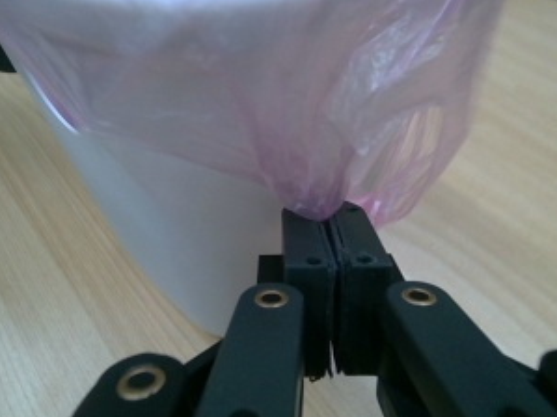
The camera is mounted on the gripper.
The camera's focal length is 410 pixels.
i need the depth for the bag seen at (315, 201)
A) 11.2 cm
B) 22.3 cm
A)
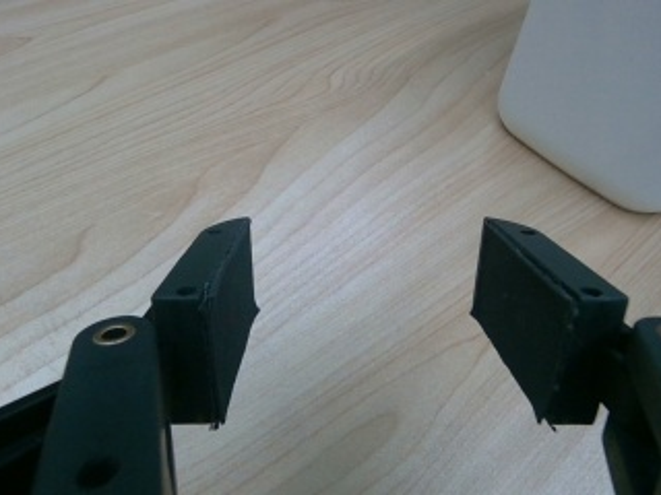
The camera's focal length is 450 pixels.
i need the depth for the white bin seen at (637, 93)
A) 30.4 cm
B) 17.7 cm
B)
